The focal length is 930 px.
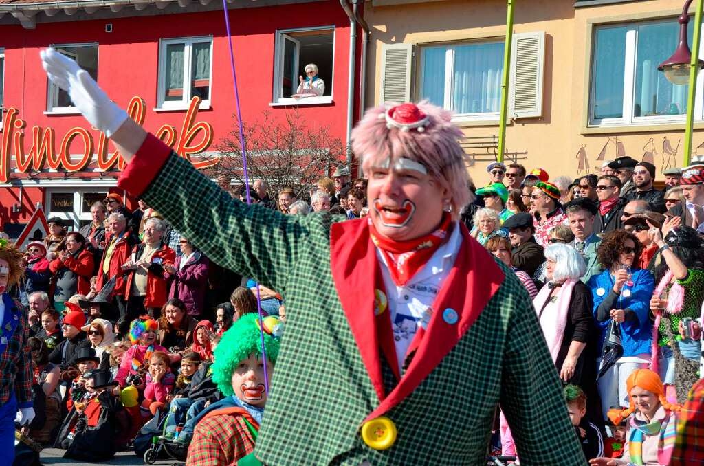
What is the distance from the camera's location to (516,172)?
10.9 meters

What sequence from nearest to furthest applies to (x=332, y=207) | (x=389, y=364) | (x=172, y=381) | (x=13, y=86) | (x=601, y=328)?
(x=389, y=364) < (x=601, y=328) < (x=172, y=381) < (x=332, y=207) < (x=13, y=86)

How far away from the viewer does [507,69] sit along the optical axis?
13383 millimetres

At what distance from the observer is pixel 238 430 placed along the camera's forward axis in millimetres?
4504

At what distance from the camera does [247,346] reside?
489 centimetres

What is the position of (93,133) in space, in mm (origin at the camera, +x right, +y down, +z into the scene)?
(-5458, -2095, 19641)

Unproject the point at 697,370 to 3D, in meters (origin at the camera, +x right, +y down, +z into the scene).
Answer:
(2.29, 0.92, 6.18)

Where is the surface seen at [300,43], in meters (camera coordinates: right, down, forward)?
(-1.04, -3.79, 18.66)

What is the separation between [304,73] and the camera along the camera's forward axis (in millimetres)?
18750

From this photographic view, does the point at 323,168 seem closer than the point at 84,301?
No

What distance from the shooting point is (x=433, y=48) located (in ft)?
56.3

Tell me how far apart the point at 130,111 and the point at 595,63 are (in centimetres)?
905

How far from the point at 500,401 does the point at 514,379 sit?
113 millimetres

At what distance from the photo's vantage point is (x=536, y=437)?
2.74 metres

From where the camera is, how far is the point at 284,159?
16.4 meters

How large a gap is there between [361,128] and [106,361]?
817cm

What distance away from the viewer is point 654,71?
1523 cm

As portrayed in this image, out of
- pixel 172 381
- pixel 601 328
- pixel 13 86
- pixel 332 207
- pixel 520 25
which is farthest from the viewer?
pixel 13 86

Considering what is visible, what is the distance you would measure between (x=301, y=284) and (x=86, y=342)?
828 cm

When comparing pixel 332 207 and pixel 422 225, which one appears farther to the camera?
pixel 332 207

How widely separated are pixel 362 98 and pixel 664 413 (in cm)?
1226

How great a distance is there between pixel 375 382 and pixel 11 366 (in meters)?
4.43

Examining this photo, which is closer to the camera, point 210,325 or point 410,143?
point 410,143
